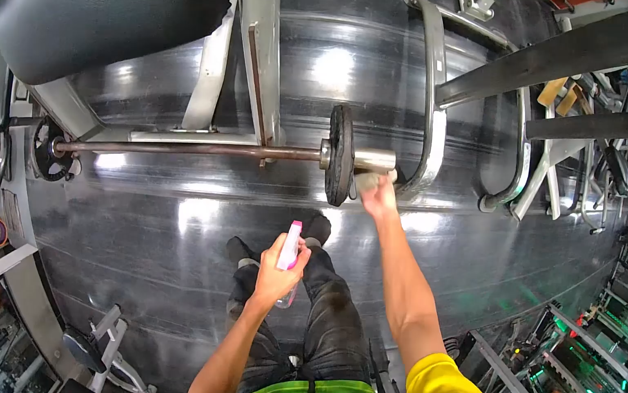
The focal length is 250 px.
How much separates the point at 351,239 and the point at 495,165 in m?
0.921

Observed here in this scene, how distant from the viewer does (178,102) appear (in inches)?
39.07

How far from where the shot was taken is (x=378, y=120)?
41.22 inches

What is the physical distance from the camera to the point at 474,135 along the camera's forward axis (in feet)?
3.622

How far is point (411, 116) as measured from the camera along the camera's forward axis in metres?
1.052

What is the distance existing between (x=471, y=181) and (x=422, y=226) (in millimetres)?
384

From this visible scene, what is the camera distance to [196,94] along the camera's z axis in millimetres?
845

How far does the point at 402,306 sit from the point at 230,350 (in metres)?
0.288

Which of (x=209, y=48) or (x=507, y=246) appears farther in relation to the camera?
(x=507, y=246)

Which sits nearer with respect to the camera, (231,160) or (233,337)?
(233,337)

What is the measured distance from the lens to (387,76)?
1002 millimetres

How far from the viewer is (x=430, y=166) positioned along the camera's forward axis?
90.3cm

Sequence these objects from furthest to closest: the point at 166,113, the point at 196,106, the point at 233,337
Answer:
the point at 166,113 > the point at 196,106 > the point at 233,337

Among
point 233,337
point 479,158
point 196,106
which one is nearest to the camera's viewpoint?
point 233,337

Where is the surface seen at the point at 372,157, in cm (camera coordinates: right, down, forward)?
(13.4, -8.7, 55.4)

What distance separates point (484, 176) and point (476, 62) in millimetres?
619

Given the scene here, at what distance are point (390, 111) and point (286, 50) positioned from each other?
53.3cm

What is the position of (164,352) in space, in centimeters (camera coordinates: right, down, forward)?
(-101.9, 110.1, 125.9)

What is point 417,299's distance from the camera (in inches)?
14.63

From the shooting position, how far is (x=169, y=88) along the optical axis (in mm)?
972

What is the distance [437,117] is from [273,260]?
0.805 metres

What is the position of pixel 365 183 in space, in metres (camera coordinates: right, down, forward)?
(0.122, -0.029, 0.589)
